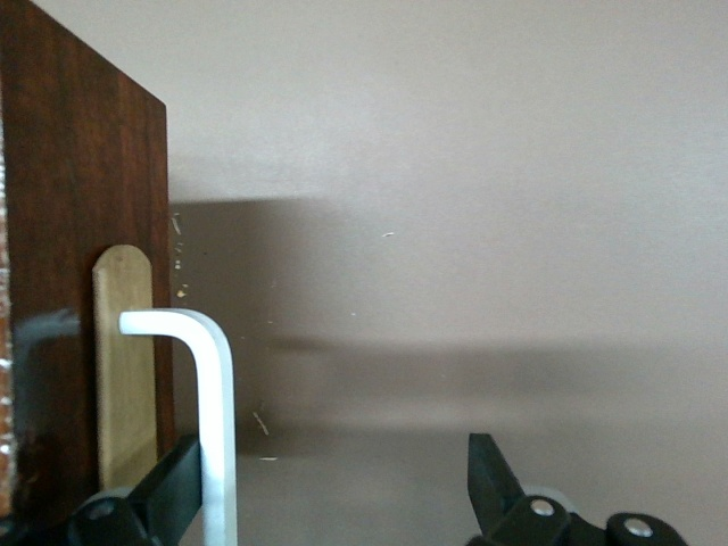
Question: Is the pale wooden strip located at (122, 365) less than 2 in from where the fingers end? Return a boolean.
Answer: False

